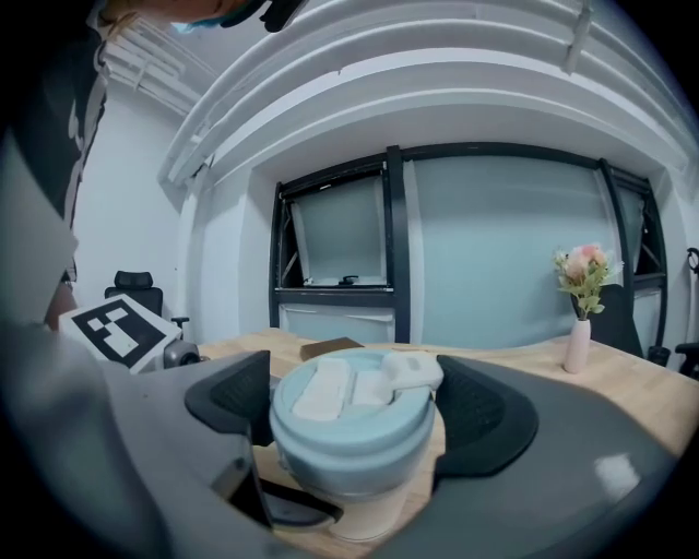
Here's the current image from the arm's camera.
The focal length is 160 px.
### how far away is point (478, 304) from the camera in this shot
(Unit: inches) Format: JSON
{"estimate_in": 30.5}

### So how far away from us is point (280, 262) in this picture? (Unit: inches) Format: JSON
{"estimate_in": 47.5}

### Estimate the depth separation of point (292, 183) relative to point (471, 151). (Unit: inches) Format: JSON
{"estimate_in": 17.8}

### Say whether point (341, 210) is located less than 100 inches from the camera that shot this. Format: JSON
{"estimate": true}

